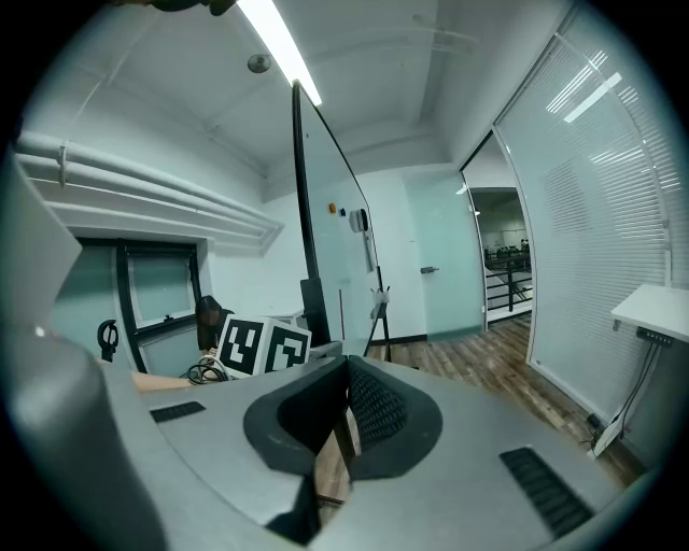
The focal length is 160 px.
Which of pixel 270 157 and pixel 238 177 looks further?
pixel 270 157

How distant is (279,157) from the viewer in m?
2.424

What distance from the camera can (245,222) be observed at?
1986mm

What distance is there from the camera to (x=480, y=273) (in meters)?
1.872

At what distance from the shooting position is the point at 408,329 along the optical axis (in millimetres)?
2157

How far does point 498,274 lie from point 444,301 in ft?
3.495

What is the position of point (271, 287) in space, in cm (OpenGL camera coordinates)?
(-125.6, -18.9, -257.6)

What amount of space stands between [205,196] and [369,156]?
2.259 meters

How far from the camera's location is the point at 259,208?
96.89 inches

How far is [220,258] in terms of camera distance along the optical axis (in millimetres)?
1767

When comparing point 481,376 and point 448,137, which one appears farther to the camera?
point 448,137

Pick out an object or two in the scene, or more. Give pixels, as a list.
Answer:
- board [328,214]

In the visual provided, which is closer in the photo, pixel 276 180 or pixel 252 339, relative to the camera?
pixel 252 339

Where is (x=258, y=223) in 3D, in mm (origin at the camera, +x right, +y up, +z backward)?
(-1292, 783, -2158)

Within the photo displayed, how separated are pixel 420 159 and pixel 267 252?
2.833 m

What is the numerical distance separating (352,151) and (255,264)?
239.3 cm

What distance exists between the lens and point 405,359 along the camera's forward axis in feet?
5.902

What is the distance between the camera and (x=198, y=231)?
1470 mm
